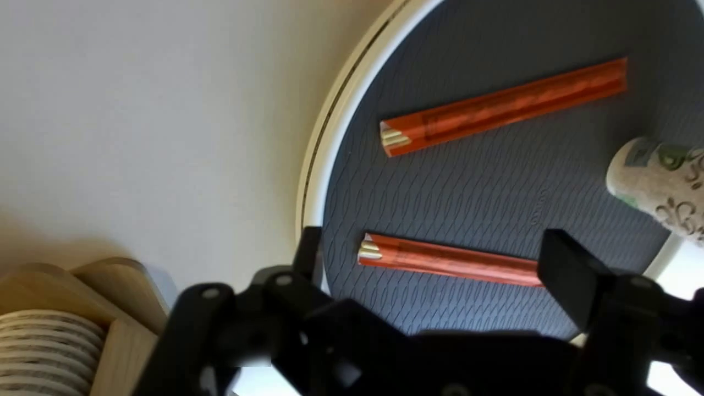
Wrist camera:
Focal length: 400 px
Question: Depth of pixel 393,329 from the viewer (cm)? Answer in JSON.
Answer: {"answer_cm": 8.9}

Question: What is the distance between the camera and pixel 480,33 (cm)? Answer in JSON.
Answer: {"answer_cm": 28.4}

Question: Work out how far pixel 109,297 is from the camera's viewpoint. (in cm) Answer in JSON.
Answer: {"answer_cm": 28.4}

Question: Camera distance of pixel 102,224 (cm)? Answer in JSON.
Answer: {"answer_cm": 27.3}

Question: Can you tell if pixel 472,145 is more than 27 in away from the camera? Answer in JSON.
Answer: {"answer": false}

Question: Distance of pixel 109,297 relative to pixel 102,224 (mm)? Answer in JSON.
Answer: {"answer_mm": 53}

